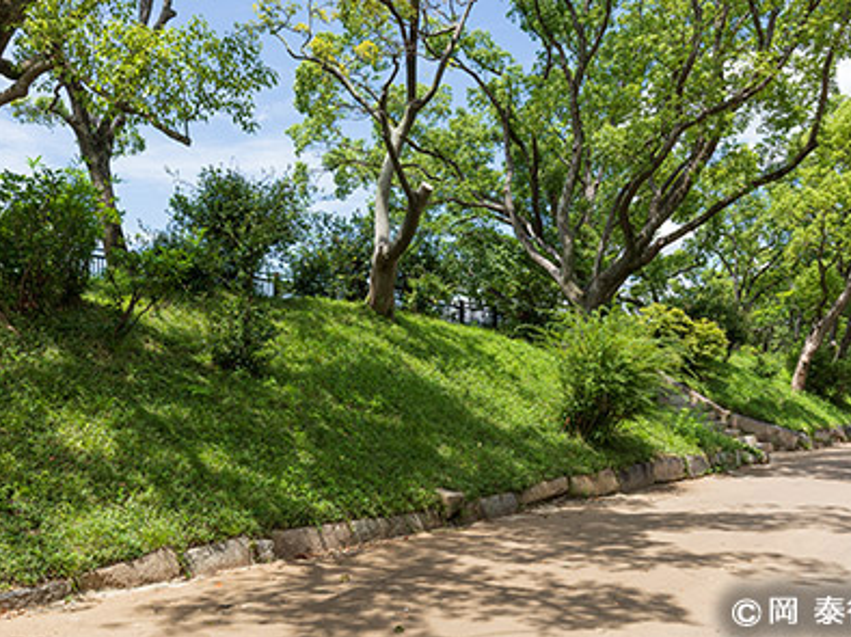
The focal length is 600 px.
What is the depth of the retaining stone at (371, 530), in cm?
610.2
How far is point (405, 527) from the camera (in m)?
6.391
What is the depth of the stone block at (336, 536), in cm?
580.5
